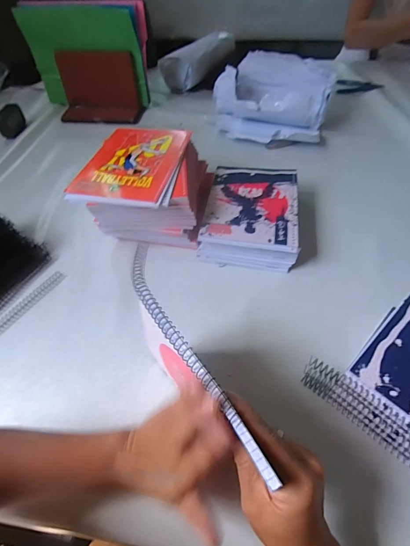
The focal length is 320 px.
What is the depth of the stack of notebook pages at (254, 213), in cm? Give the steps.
Edge pixels: (247, 168), (247, 267)
Physical span ≈ 17.1 cm
Span in the image = 267 - 168 = 99 px
Distance from the camera = focal length · physical span / span in the image = 320 · 17.1 / 99 = 55.3 cm
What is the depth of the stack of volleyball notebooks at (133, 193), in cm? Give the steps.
Edge pixels: (66, 188), (210, 188)
Physical span ≈ 24.9 cm
Span in the image = 210 - 66 = 144 px
Distance from the camera = focal length · physical span / span in the image = 320 · 24.9 / 144 = 55.3 cm
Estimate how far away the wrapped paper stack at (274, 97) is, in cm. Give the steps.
Edge pixels: (212, 95), (332, 95)
Physical span ≈ 28.2 cm
Span in the image = 332 - 212 = 120 px
Distance from the camera = focal length · physical span / span in the image = 320 · 28.2 / 120 = 75.2 cm
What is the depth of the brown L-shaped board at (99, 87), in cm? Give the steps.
Edge pixels: (55, 52), (138, 120)
Physical span ≈ 26.9 cm
Span in the image = √((138 - 55)² + (120 - 52)²) = 107 px
Distance from the camera = focal length · physical span / span in the image = 320 · 26.9 / 107 = 80.4 cm
